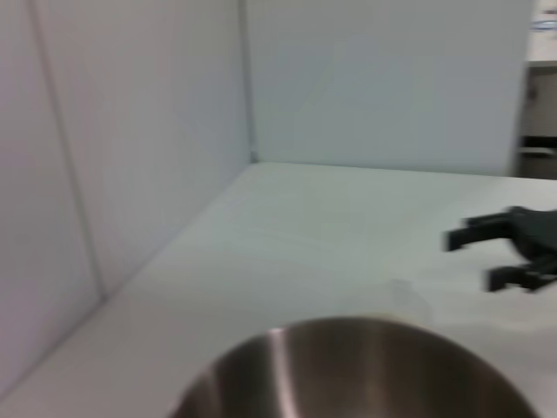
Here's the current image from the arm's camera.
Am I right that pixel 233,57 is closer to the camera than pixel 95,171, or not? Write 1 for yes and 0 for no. 0
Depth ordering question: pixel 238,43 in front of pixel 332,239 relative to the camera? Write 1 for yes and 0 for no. 0
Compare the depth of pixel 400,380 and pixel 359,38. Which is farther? pixel 359,38
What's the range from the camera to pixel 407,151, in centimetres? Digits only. 80.3
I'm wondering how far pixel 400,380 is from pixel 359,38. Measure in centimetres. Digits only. 51.6
